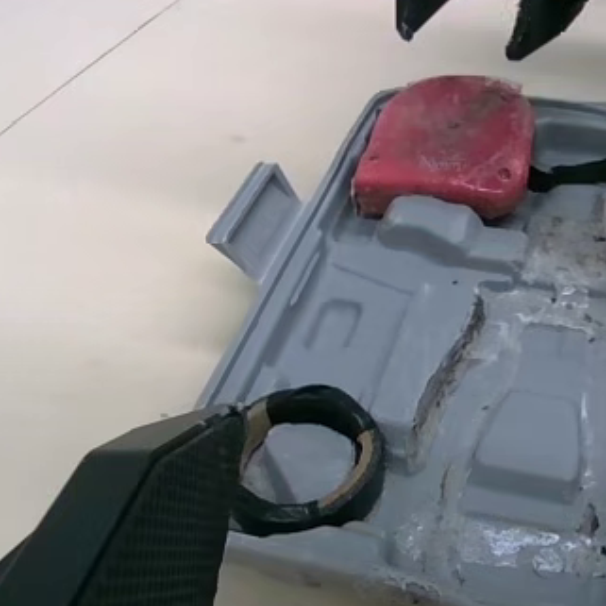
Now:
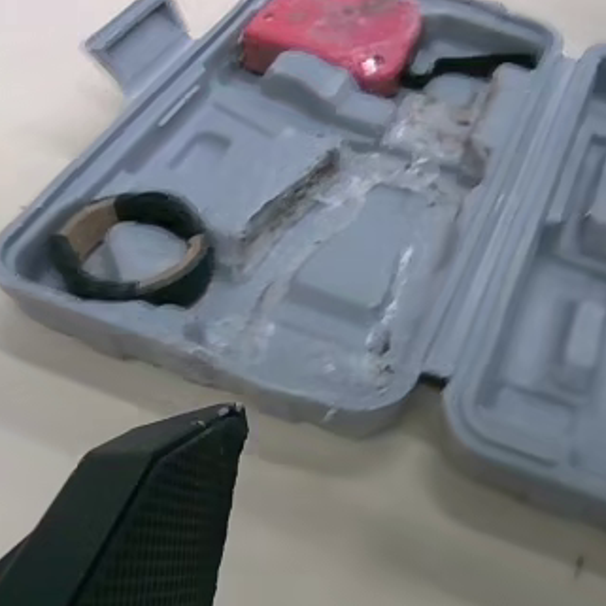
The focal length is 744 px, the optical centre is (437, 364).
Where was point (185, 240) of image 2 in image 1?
[353, 439]
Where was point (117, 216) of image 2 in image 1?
[271, 419]
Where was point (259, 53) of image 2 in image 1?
[372, 201]
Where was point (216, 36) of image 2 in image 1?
[325, 194]
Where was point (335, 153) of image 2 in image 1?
[480, 303]
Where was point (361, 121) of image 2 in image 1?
[495, 260]
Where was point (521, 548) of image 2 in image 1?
out of view
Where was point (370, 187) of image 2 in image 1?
[521, 331]
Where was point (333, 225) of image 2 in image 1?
[497, 385]
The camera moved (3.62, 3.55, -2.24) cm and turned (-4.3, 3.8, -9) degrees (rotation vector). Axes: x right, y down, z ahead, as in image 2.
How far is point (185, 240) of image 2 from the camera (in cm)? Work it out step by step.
In image 1: (353, 439)
Lens distortion: small
Corrected for the turn = (353, 439) rotated by (4.3, -3.8, 9) degrees = (297, 366)
Parallax in y = 366 - 240 = 126 px
Pixels from centre = 366 - 364 = 2 px
Depth = (focal length * move down - pixels from centre * move ahead) / parallax = (744 * 3.55 - 2 * (-2.24)) / 126 = (2641.2 - (-4.48)) / 126 = 2645.68 / 126 = 21.0 cm
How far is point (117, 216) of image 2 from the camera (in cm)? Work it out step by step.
In image 1: (271, 419)
Lens distortion: small
Corrected for the turn = (271, 419) rotated by (4.3, -3.8, 9) degrees = (216, 333)
Parallax in y = 333 - 216 = 117 px
Pixels from centre = 333 - 364 = -31 px
Depth = (focal length * move down - pixels from centre * move ahead) / parallax = (744 * 3.55 - (-31) * (-2.24)) / 117 = (2641.2 - 69.44) / 117 = 2571.76 / 117 = 22.0 cm
